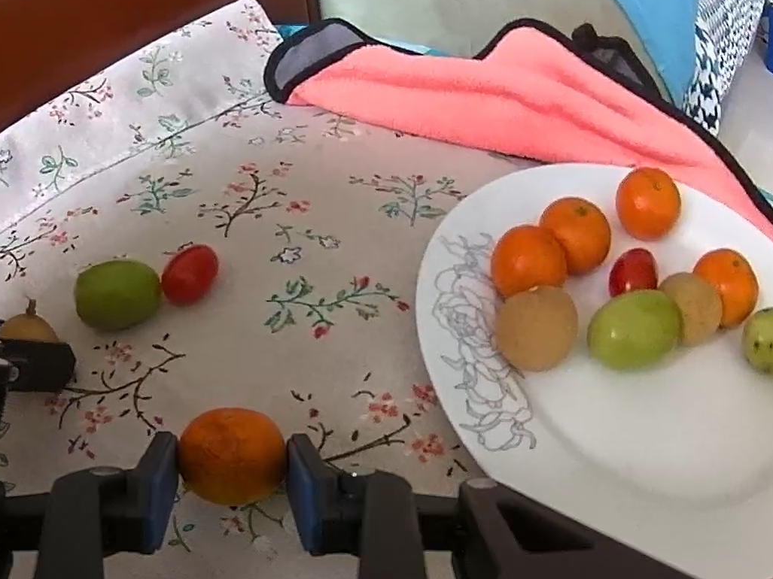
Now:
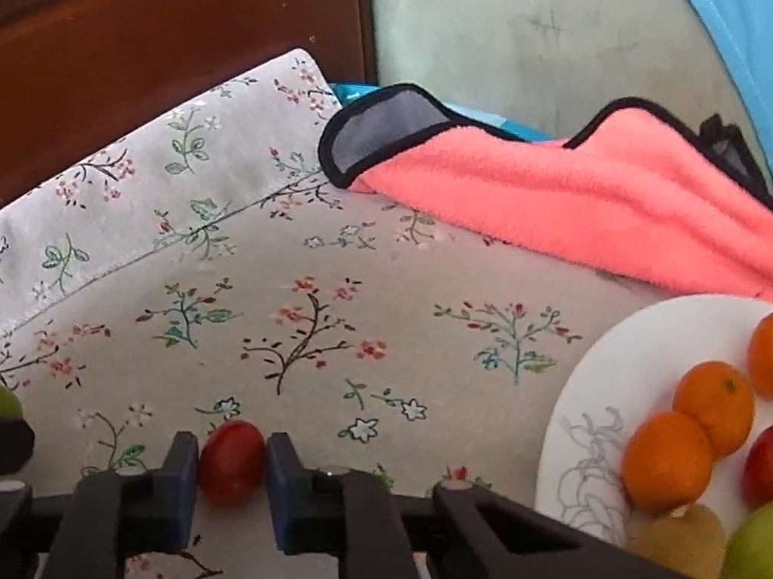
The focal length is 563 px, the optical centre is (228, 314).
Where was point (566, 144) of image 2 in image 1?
[467, 58]
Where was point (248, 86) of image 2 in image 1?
[205, 27]
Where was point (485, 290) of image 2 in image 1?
[393, 167]
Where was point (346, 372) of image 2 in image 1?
[278, 220]
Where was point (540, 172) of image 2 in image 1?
[437, 77]
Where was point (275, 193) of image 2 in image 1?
[227, 110]
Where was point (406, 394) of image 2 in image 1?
[324, 232]
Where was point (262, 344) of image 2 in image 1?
[214, 207]
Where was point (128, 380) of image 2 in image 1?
[112, 239]
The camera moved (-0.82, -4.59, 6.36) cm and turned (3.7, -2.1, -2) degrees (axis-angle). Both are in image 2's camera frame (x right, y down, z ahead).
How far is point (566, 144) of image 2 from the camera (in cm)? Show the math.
In image 1: (467, 58)
Lens distortion: too large to triangulate
Depth by eye ≈ 24.8 cm
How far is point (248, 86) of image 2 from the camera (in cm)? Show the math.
In image 1: (205, 27)
Lens distortion: too large to triangulate
Depth by eye ≈ 31.2 cm
